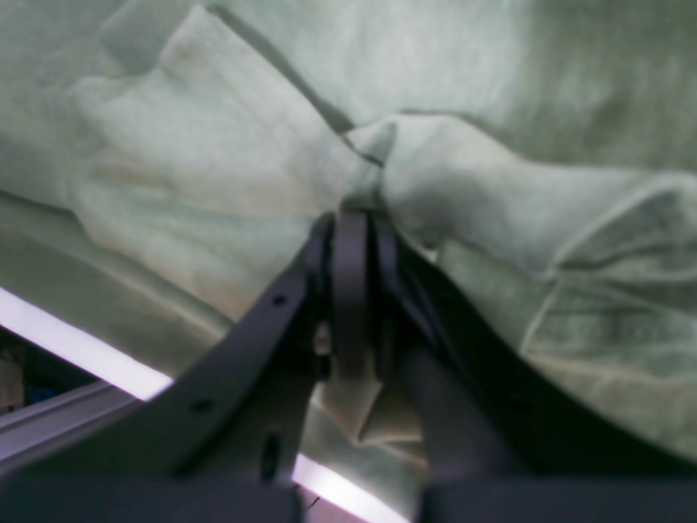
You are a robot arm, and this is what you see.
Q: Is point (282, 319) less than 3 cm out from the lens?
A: No.
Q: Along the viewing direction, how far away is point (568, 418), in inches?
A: 2.1 in from the camera.
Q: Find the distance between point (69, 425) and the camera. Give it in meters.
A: The camera is 0.238 m from point (69, 425).
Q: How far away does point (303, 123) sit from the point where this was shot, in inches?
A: About 4.9 in.
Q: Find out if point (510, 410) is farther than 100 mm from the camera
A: No.
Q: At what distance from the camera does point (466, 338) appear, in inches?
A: Looks like 2.8 in.
